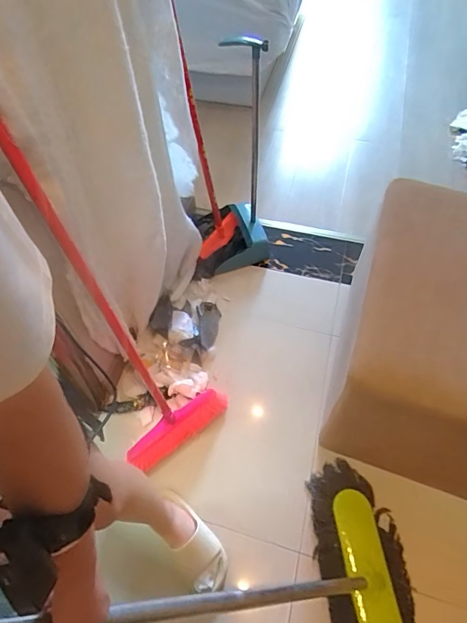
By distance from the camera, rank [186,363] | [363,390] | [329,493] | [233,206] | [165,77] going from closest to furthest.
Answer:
[363,390] → [165,77] → [329,493] → [186,363] → [233,206]

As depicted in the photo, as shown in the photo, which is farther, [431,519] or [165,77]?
[431,519]

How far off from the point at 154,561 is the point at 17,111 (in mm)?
997

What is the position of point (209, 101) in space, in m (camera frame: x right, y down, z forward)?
(-0.120, -1.029, 2.040)

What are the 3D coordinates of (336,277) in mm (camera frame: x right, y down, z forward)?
(349, -121, 1509)

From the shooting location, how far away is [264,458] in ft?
3.982

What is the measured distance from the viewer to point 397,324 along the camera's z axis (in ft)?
3.186

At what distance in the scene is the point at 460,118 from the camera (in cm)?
193.7

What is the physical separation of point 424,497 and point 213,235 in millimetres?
1001

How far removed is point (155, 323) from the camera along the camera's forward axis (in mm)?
1302

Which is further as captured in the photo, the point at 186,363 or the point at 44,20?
the point at 186,363

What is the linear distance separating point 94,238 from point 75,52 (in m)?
0.477

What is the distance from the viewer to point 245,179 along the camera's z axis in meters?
1.753

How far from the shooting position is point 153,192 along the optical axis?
95.4 centimetres

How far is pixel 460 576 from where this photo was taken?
1.091 m

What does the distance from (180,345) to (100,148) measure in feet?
2.105

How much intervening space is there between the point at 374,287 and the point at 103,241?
67.2cm

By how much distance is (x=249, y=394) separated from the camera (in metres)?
1.294

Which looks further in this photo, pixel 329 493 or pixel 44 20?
pixel 329 493

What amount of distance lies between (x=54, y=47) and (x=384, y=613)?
48.33 inches

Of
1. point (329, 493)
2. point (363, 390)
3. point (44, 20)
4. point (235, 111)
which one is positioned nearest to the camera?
point (44, 20)

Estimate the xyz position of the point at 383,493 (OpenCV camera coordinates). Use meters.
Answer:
(0.381, 0.464, 1.178)

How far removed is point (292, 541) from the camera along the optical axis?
110.4cm
